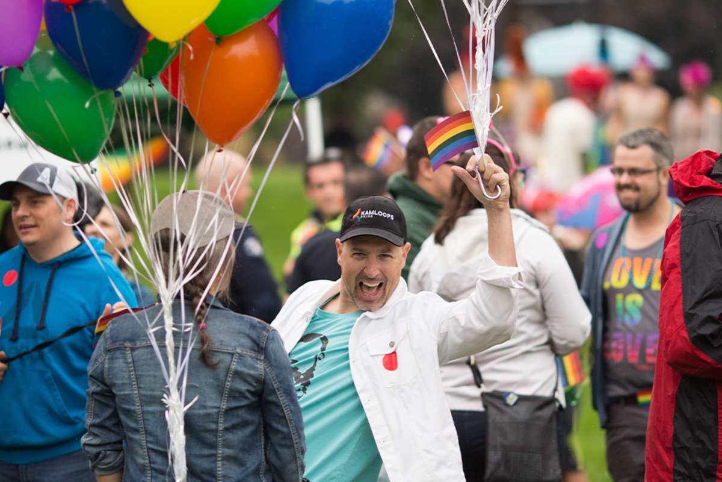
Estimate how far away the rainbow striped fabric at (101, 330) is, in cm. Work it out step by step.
Edges: (112, 314), (93, 346)
Real span ~ 13.6 cm
Apparent span = sqrt((112 - 93)**2 + (346 - 314)**2) = 37 px
Focal length ~ 2150 px
Distance from the camera = focal length * real span / apparent span = 2150 * 13.6 / 37 = 790.3 cm
